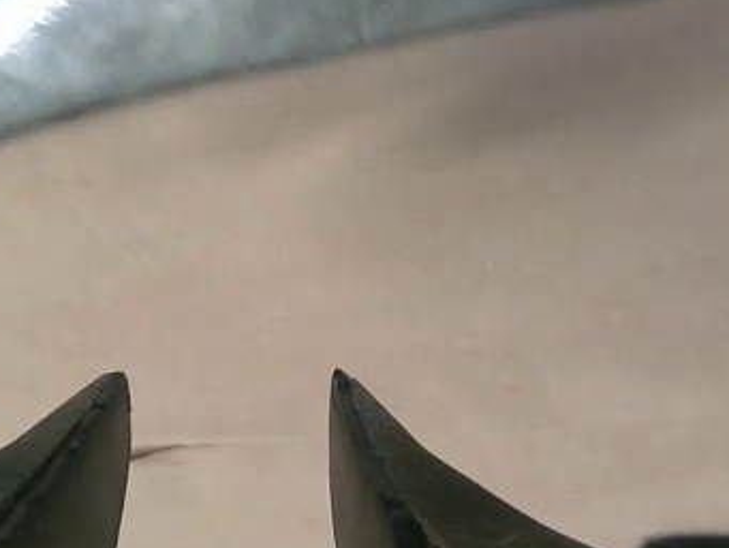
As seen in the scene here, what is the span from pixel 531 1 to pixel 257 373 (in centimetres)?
11.5

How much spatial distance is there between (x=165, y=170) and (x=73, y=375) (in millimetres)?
75

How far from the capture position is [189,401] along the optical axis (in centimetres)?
23.5

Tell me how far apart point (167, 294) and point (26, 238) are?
40 mm

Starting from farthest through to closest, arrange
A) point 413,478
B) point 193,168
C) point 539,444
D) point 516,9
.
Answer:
1. point 539,444
2. point 193,168
3. point 516,9
4. point 413,478

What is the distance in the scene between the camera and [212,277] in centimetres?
21.3

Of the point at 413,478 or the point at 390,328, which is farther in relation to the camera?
the point at 390,328

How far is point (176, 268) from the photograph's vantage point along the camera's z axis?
0.21m

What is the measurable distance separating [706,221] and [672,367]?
0.129ft

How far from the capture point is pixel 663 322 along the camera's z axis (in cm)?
20.7

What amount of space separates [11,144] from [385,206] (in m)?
0.09

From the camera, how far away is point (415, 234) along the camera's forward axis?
201 mm

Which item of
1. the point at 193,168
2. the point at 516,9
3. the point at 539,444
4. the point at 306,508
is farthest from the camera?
the point at 306,508

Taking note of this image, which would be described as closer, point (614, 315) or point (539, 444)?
point (614, 315)

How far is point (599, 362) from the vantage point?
0.21 m

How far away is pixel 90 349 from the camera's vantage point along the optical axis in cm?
22.9

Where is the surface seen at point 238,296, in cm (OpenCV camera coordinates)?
(-3.3, 0.6, 21.5)

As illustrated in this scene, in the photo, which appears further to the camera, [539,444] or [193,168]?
[539,444]

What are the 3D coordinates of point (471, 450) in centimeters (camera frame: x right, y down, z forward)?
(2.8, 4.8, 23.2)

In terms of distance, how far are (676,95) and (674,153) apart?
1.3 centimetres

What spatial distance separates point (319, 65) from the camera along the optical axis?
0.601 ft

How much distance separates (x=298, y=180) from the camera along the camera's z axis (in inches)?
7.77

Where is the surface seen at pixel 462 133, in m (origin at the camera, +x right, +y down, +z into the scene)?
(0.021, -0.030, 0.188)
